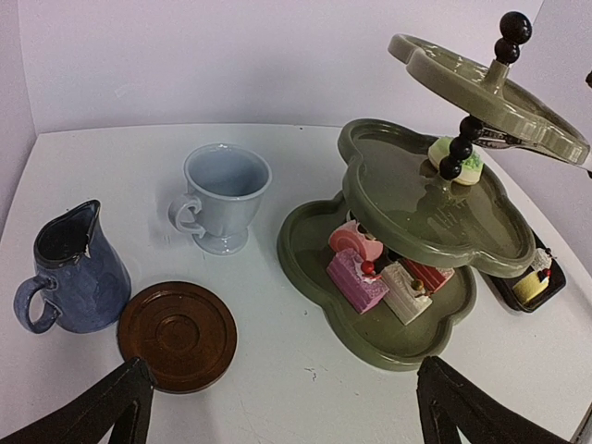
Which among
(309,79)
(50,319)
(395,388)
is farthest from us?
(309,79)

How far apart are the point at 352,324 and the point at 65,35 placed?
0.55 meters

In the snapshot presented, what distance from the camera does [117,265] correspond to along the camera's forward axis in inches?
10.15

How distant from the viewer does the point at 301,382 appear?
262 millimetres

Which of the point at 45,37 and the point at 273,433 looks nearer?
the point at 273,433

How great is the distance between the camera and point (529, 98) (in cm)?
24.2

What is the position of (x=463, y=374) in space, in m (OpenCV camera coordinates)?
(0.208, 0.185, 0.298)

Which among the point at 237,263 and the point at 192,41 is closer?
the point at 237,263

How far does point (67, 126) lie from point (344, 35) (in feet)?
1.68

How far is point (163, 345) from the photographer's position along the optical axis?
0.25 metres

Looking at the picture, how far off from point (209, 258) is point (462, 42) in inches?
27.11

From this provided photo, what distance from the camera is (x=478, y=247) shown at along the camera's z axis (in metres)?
0.23

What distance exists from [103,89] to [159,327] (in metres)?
0.39

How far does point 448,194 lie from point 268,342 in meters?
0.23

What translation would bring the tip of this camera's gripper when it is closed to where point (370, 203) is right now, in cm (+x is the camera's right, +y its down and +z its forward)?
(6.4, -6.4, 14.4)

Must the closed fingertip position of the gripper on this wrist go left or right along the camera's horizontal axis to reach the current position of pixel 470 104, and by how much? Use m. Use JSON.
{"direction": "right", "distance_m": 0.115}

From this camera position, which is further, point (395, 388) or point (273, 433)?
point (395, 388)

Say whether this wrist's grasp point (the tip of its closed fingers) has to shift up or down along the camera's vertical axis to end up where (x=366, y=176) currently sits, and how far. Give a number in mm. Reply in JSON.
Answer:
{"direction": "up", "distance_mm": 90}

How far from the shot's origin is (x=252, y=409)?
235mm

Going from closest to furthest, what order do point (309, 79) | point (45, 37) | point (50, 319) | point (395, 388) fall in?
point (50, 319), point (395, 388), point (45, 37), point (309, 79)

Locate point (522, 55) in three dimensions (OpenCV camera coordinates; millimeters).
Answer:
(686, -474, 655)

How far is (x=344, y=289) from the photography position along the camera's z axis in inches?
13.18

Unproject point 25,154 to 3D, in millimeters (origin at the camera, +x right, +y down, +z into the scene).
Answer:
(-416, -99, 372)

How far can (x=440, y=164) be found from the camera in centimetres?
28.6

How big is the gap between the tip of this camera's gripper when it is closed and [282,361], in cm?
19.9

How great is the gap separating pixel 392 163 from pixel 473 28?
529 millimetres

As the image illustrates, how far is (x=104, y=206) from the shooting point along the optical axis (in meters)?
0.34
